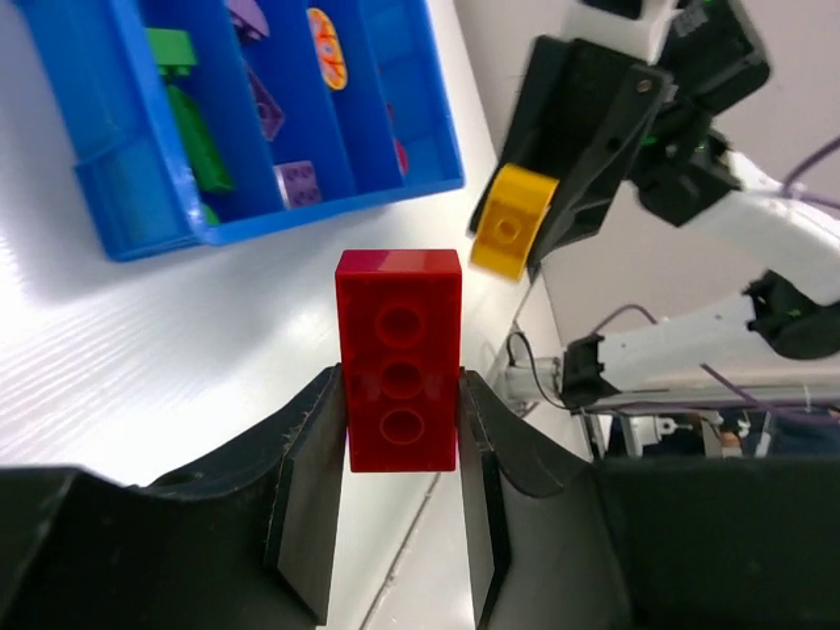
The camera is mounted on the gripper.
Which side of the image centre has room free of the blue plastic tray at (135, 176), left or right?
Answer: right
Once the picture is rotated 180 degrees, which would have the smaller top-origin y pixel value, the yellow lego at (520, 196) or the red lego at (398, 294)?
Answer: the red lego
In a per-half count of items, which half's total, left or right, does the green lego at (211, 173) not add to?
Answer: right
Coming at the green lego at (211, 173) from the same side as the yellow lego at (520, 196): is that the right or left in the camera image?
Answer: right
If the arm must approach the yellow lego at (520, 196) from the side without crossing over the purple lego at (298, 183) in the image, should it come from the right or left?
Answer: right
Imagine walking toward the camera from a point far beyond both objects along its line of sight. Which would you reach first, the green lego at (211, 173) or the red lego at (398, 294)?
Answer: the green lego
